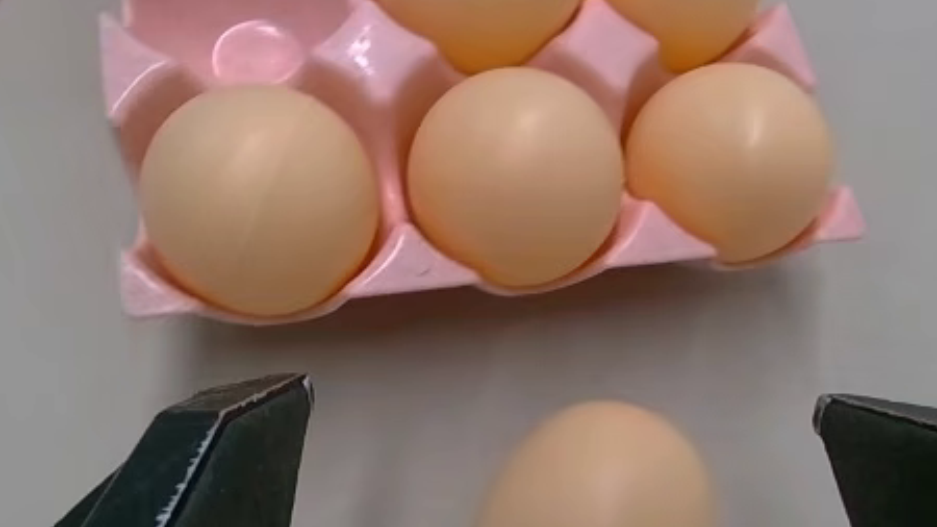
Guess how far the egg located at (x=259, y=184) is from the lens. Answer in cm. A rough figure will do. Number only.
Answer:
13
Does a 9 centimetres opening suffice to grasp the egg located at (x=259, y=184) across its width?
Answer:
yes
